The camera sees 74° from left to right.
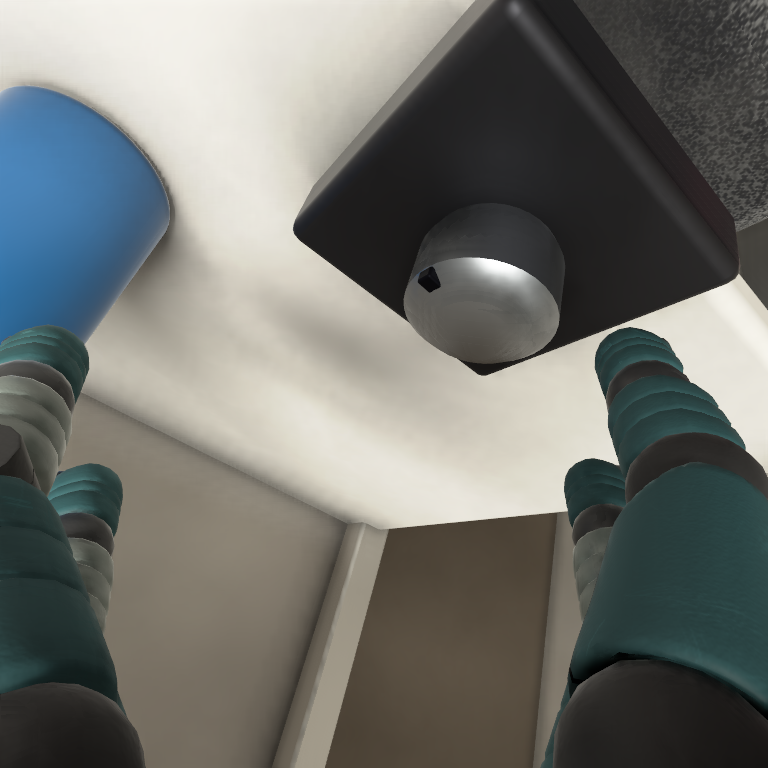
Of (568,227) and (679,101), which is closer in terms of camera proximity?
(568,227)

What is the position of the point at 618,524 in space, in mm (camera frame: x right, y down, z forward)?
(31, 18, 67)

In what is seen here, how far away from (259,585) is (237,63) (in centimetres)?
44.7

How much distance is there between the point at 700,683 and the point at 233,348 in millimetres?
292

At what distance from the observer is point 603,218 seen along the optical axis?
0.137 metres

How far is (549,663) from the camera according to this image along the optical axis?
55.88 inches

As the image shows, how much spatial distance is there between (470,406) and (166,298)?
0.586ft

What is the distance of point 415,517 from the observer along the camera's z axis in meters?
0.482

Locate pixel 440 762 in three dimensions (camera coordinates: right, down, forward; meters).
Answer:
(0.128, 0.856, 1.156)

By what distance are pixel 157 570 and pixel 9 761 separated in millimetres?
457

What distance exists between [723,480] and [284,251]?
0.633ft

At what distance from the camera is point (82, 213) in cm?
17.3

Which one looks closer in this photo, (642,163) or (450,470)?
(642,163)

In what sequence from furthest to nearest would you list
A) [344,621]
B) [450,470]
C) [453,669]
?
1. [453,669]
2. [344,621]
3. [450,470]

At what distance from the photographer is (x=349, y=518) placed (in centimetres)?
54.5

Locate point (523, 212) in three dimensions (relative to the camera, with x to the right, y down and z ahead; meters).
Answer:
(0.038, -0.047, 0.139)

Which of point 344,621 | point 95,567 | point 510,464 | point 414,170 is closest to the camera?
point 95,567

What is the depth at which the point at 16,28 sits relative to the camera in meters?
0.168

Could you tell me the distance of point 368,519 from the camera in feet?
1.736

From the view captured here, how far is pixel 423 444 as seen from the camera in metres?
0.346

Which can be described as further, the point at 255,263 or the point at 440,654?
the point at 440,654

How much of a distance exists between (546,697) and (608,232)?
156.8 centimetres

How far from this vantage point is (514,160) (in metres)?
0.130
